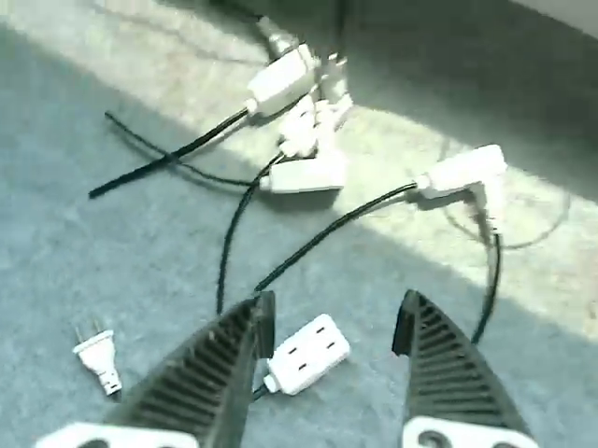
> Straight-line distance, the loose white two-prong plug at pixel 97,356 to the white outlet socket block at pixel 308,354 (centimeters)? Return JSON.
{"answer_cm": 13.9}
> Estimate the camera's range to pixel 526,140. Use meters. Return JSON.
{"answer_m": 0.302}
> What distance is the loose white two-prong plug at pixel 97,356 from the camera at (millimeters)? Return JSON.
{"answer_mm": 277}
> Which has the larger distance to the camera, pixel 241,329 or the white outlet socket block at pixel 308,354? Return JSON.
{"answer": "white outlet socket block at pixel 308,354"}
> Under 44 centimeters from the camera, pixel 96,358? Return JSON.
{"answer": true}
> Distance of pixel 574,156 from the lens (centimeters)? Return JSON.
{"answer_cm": 30.0}
